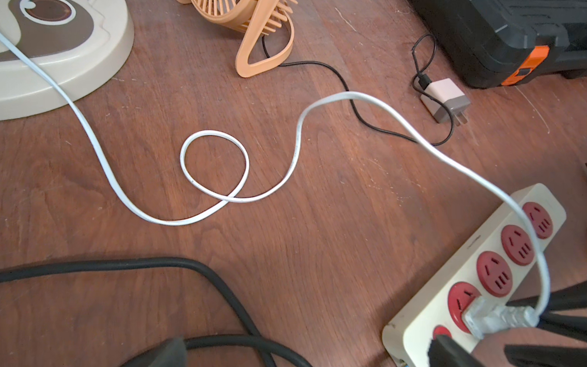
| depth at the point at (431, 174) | 27.9 cm. |
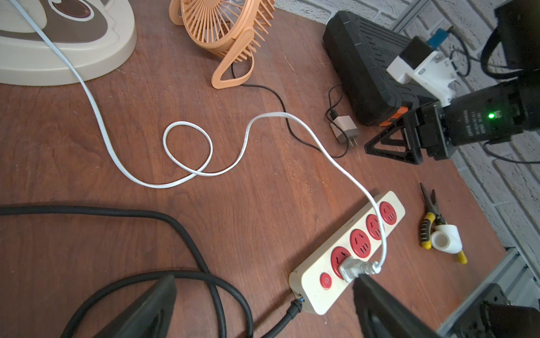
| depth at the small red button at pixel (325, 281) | 22.0 cm. |
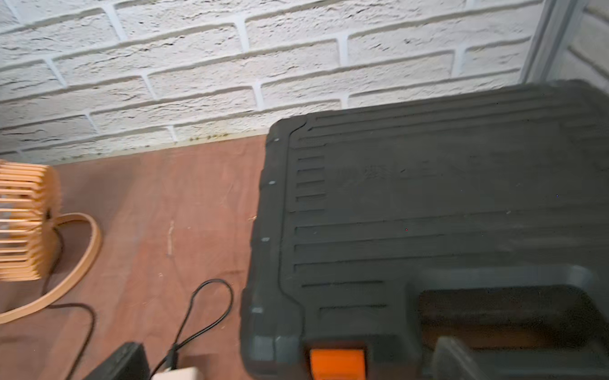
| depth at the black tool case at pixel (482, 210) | 25.5 cm. |
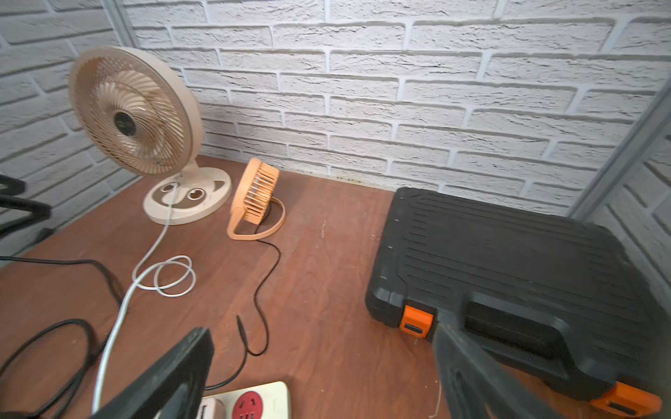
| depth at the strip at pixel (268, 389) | 29.7 cm. |
